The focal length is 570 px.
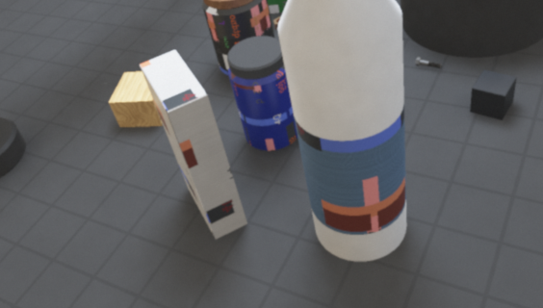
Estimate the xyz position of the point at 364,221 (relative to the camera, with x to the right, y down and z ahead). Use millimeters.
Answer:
(79, 58, 498)

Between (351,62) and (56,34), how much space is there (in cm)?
72.6

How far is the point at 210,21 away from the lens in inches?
28.42

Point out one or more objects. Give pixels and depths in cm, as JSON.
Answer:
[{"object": "bottle", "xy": [347, 90], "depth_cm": 39.8}, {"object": "jar", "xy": [235, 11], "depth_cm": 69.8}]

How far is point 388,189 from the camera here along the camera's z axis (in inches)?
18.90

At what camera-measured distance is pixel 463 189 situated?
0.578 metres

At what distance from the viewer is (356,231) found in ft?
1.665

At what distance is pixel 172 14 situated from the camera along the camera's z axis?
0.934 metres

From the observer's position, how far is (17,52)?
0.935 meters

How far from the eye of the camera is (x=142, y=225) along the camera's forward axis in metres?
0.615

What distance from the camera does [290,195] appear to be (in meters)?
0.610

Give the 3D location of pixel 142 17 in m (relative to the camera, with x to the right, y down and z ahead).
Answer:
(-0.217, -0.228, 0.945)

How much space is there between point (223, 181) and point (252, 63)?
13.0cm
